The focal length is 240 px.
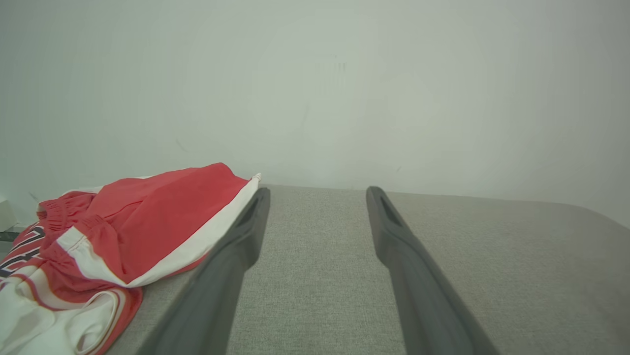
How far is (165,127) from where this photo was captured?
60.1 cm

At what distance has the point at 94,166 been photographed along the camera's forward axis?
63.3 centimetres

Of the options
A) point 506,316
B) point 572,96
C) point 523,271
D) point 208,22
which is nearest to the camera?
point 506,316

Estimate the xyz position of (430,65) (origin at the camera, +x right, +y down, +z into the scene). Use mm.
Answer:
(277, -297, 569)

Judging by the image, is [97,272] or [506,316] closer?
[97,272]

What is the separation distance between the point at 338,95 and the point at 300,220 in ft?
1.20

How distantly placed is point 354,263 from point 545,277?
255 mm

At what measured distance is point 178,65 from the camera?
0.55 meters

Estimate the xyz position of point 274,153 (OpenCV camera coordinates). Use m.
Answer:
(-0.113, -0.092, 0.638)

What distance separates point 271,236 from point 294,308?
0.368 ft

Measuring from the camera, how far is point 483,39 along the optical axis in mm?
549

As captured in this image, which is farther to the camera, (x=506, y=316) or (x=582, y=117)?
(x=582, y=117)

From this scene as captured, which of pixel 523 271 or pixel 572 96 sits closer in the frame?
pixel 523 271

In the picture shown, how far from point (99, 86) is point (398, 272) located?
0.79 meters

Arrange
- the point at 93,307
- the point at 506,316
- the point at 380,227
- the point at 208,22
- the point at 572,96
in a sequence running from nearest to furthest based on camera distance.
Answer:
1. the point at 380,227
2. the point at 93,307
3. the point at 506,316
4. the point at 208,22
5. the point at 572,96

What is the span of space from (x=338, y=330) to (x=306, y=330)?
30 millimetres

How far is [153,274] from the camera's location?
0.741 feet

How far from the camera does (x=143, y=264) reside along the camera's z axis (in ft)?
0.76

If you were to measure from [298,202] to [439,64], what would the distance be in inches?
19.16

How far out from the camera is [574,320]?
0.24 metres

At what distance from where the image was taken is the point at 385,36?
0.54 m

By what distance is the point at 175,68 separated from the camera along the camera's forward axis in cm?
54.9

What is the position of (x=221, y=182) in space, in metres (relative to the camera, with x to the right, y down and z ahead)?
(-0.155, -0.009, 0.385)
